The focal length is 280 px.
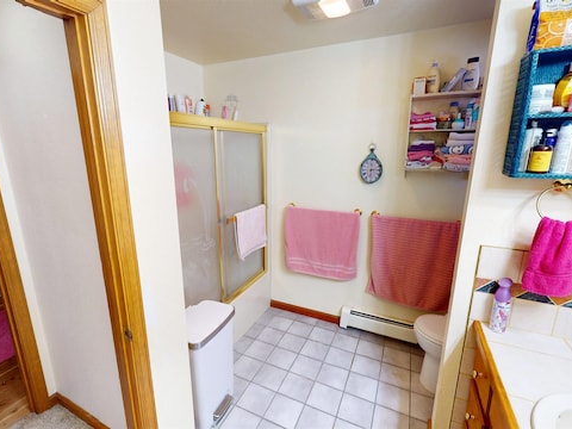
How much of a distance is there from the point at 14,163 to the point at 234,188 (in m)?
1.24

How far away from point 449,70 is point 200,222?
1.95 m

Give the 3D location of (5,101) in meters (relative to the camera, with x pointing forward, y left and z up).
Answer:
(1.19, 1.27, 0.51)

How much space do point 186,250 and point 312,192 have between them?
1184 millimetres

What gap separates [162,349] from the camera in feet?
3.73

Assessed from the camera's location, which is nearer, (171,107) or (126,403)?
(126,403)

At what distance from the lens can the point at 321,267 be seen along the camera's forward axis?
248cm

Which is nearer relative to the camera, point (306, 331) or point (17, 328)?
point (17, 328)

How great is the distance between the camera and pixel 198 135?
1.70 meters

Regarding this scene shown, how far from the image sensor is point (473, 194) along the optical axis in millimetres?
1162

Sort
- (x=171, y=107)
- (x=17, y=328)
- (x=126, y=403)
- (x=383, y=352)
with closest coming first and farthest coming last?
(x=126, y=403) → (x=17, y=328) → (x=171, y=107) → (x=383, y=352)

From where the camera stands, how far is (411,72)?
197 centimetres

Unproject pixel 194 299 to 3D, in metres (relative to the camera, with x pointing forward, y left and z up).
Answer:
(1.86, 0.63, -0.58)

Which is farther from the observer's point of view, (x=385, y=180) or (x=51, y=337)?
(x=385, y=180)

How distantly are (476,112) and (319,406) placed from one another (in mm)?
2053

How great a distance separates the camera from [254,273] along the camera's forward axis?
2569mm

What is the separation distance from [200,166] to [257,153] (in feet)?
2.39

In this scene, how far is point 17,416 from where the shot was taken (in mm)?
1530

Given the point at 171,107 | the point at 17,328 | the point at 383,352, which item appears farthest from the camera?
the point at 383,352

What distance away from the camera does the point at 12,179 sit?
131cm

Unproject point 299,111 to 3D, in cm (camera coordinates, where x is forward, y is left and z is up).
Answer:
(231, -11, 86)

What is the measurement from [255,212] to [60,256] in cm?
135

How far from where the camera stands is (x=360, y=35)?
6.39 ft
